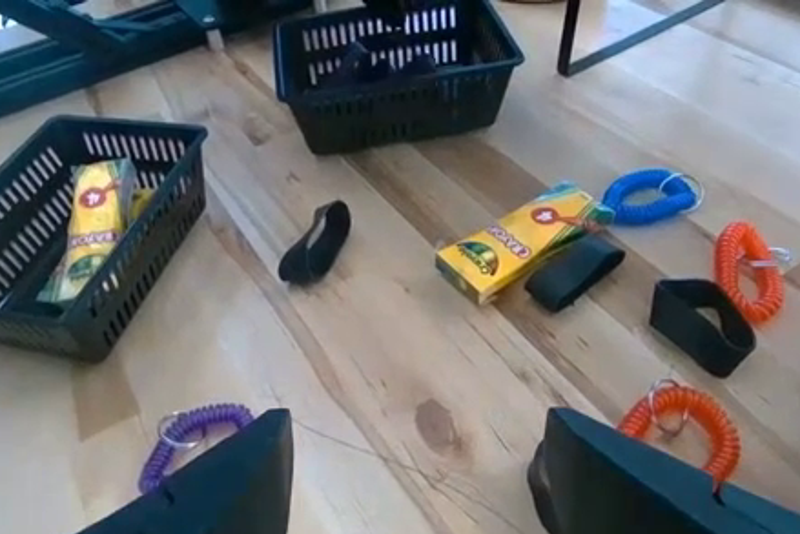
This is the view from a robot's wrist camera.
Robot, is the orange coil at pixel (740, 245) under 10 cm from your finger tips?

nope

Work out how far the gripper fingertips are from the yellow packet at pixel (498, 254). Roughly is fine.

22 cm

